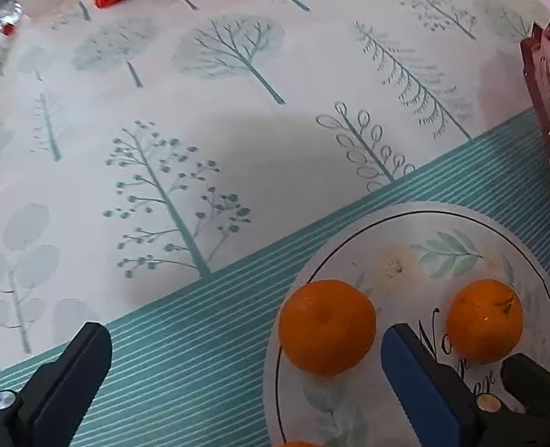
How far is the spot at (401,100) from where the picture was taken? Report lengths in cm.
24.2 cm

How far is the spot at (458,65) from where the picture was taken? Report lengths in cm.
26.1 cm

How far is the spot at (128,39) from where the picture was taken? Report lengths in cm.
27.9 cm

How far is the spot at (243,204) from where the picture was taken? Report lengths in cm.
21.0 cm

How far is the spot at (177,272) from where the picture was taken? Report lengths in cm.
19.4 cm

